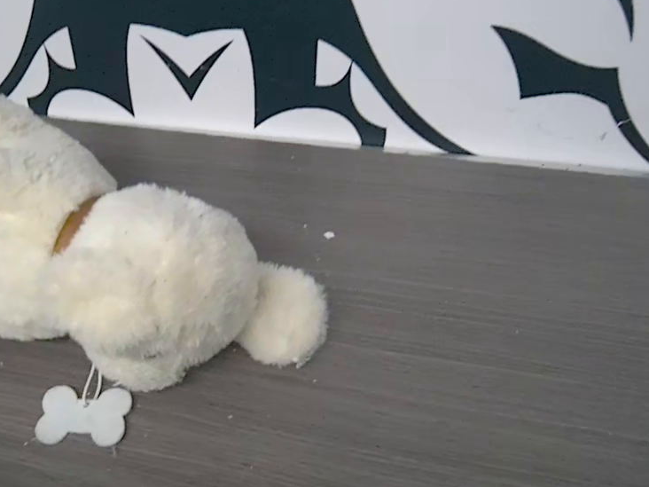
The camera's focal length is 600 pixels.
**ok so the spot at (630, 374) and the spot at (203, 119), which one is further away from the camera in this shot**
the spot at (203, 119)

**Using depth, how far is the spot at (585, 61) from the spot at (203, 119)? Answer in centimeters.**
31.8 centimetres

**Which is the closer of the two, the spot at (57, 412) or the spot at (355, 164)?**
the spot at (57, 412)

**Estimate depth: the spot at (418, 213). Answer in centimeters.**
47.7 centimetres

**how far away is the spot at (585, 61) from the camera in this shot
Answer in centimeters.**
51.3 centimetres

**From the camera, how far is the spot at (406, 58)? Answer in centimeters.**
52.9 centimetres

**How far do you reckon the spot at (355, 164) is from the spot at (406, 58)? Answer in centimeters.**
8.8 centimetres

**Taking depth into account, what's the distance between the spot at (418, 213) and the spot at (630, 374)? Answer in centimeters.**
17.4 centimetres

